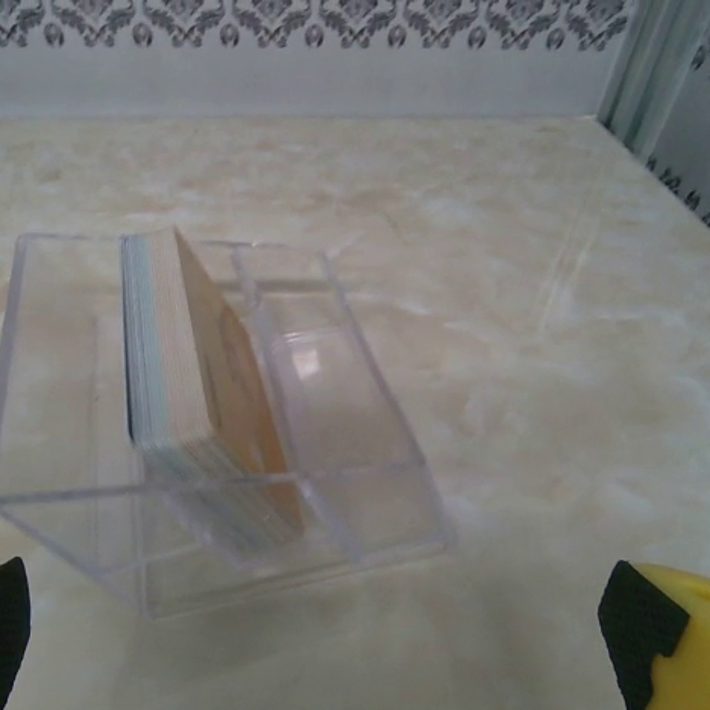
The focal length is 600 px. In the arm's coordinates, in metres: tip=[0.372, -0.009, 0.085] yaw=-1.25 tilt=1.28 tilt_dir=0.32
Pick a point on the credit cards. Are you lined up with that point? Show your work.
Credit cards: at (197, 387)
Going straight down, the gripper lands: below the picture
Gap right in the picture ≈ -0.025 m
Gap up in the picture ≈ 0.051 m
Picture right, in the arm's axes = (cos(yaw), sin(yaw)) = (cos(-1.25), sin(-1.25)) = (0.315, -0.949)
Picture up, in the arm's axes = (-sin(yaw), cos(yaw)) = (0.949, 0.315)
Move = gap right * picture right + gap up * picture up = -0.025 * (0.315, -0.949) + 0.051 * (0.949, 0.315) = (0.041, 0.040) m
Target = tip + move = (0.372, -0.009) + (0.041, 0.040) = (0.413, 0.031) m
Length of the move = sqrt(0.041^2 + 0.040^2) = 0.057 m
Lined up (within 0.02 m)? 0.057 >= 0.02, so no
